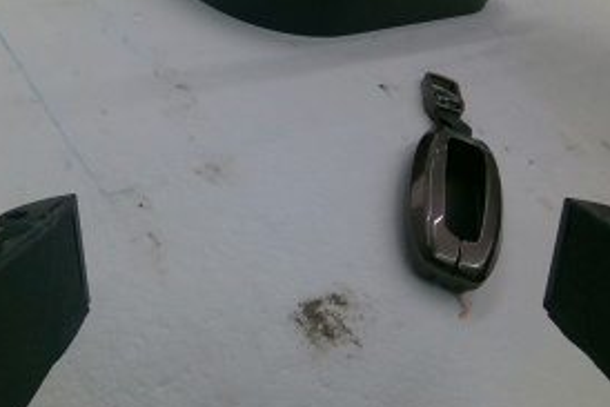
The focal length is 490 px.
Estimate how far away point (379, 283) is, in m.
0.179
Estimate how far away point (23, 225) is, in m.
0.077
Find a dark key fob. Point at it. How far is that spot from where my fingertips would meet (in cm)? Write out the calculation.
Where the fingertips would meet: pixel (308, 221), depth ≈ 11.4 cm
Dark key fob: pixel (455, 194), depth ≈ 20.4 cm
Ahead = object depth − fingertip depth = 20.4 − 11.4 = 9.0 cm
Right of the fingertips ≈ 7.0 cm
Down from the fingertips ≈ -0.5 cm
Straight-line distance = √(ahead² + right² + down²) = √(9.0² + 7.0² + (-0.5)²) = 11.4 cm
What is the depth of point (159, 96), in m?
0.222
